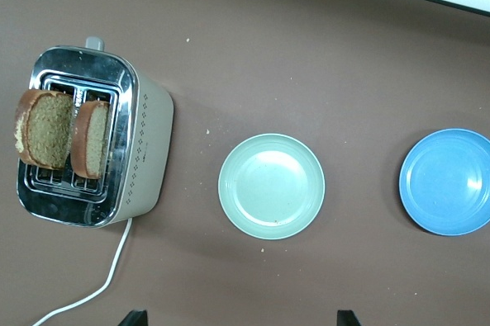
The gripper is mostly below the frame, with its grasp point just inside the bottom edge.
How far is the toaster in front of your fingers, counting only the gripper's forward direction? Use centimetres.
29.0

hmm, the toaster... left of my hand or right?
left

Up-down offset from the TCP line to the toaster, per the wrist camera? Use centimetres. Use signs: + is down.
-20.6

